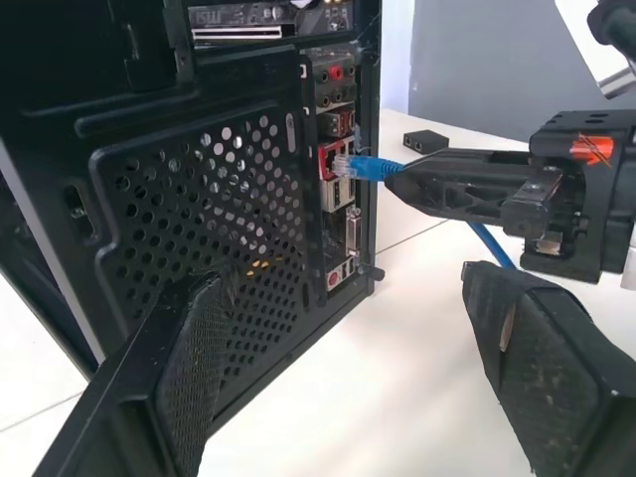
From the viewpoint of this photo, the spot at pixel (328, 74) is 8 inches away.
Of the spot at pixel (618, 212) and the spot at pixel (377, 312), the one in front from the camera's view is the spot at pixel (618, 212).
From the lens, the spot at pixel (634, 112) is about 6 inches away.
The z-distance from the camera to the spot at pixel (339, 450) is 8 inches.
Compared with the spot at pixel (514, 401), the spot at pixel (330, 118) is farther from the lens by 6 inches.
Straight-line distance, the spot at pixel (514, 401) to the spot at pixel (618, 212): 4 inches.
